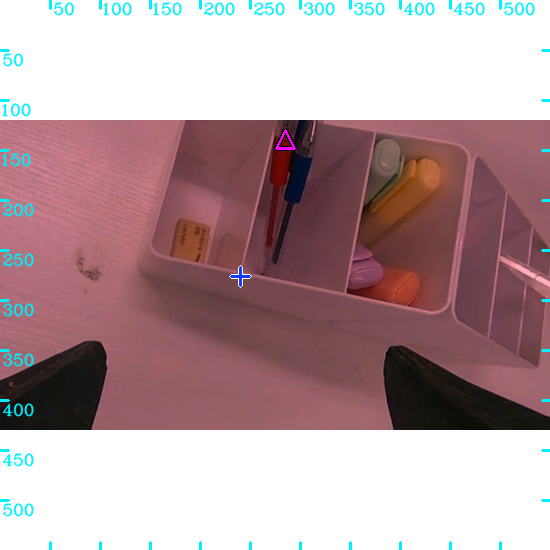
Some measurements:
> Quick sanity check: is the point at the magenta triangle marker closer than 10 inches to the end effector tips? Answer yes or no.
yes
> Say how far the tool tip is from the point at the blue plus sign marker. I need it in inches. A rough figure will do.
4 inches
